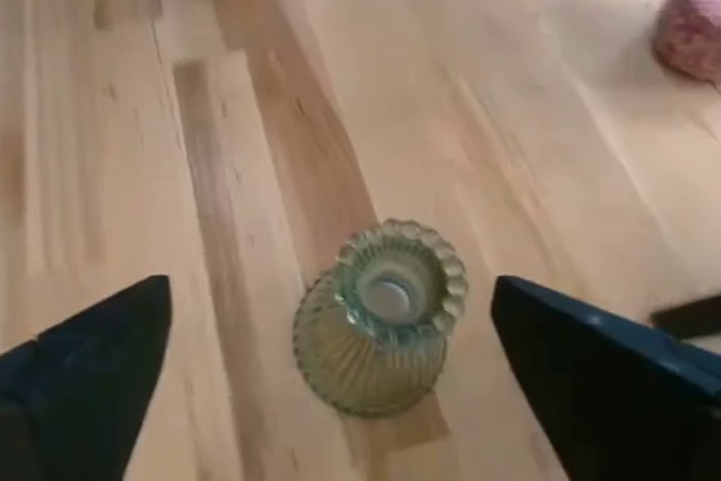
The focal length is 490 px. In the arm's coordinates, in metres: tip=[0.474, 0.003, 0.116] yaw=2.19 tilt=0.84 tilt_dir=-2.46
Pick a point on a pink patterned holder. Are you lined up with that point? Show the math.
Pink patterned holder: at (711, 42)
Going straight down, the gripper lands at: (337, 374)
Offset right in the picture: about 0.194 m
Offset up in the picture: about 0.157 m
Picture right, in the arm's axes = (cos(yaw), sin(yaw)) = (cos(2.19), sin(2.19)) = (-0.580, 0.814)
Picture up, in the arm's axes = (-sin(yaw), cos(yaw)) = (-0.814, -0.580)
Move = offset right * picture right + offset up * picture up = 0.194 * (-0.580, 0.814) + 0.157 * (-0.814, -0.580) = (-0.240, 0.067) m
Goal = tip + move = (0.474, 0.003) + (-0.240, 0.067) = (0.234, 0.070) m
Length of the move = sqrt((-0.240)^2 + 0.067^2) = 0.249 m
Lined up (within 0.02 m)? 0.249 >= 0.02, so no
